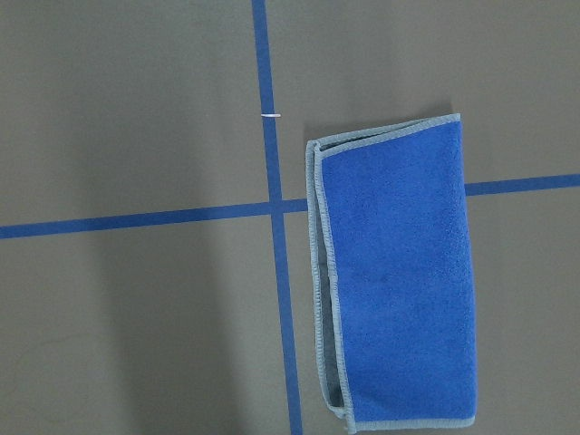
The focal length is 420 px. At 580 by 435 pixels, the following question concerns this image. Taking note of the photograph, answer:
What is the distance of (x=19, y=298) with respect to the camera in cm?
33.9

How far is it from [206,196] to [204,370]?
14.4cm

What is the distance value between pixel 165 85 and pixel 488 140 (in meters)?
0.256

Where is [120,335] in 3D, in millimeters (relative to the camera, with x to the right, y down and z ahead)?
(-139, 98, 343)

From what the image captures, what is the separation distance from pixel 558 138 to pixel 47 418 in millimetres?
476

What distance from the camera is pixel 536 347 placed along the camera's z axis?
13.76 inches

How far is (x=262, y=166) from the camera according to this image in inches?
13.00

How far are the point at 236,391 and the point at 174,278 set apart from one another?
0.356 ft

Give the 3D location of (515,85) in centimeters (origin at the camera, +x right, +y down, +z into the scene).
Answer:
(17.4, -10.2, 32.6)

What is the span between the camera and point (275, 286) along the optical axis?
341mm

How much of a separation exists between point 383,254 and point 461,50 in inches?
6.64

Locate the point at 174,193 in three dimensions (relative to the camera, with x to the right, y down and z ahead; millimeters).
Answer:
(-92, -18, 331)

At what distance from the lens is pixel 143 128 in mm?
326

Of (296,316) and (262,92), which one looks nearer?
(262,92)

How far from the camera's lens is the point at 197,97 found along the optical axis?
32.4 centimetres

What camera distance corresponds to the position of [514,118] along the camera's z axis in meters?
0.328

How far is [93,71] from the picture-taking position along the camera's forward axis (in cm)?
32.1

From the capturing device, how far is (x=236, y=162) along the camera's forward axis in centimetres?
32.9

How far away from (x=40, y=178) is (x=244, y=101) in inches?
6.74

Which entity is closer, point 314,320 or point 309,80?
point 309,80
